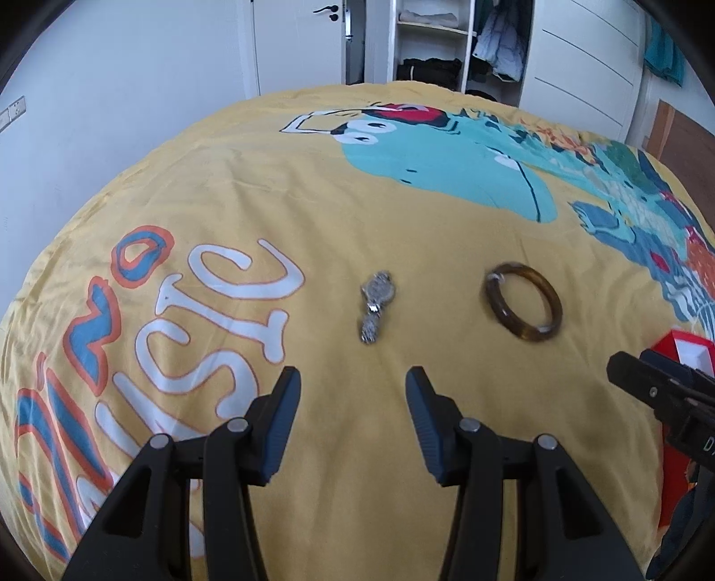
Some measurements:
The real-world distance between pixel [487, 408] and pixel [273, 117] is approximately 64 cm.
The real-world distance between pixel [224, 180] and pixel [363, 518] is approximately 36 cm.
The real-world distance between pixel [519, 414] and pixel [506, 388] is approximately 2 cm.
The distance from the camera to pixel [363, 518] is 11 cm.
